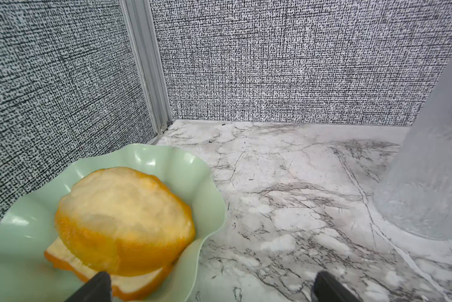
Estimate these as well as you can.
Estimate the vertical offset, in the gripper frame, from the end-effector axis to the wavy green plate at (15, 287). Down 7.3 centimetres.
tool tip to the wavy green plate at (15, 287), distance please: ~18.1 centimetres.
